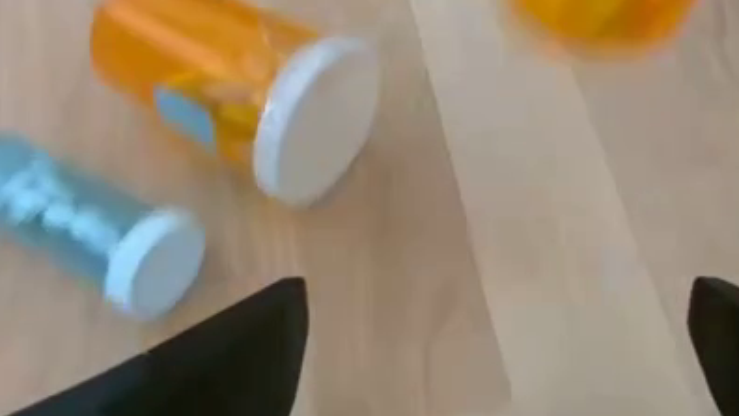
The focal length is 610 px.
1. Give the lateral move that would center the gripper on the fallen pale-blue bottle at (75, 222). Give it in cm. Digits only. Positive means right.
-10
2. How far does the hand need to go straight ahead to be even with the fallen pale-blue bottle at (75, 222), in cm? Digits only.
4
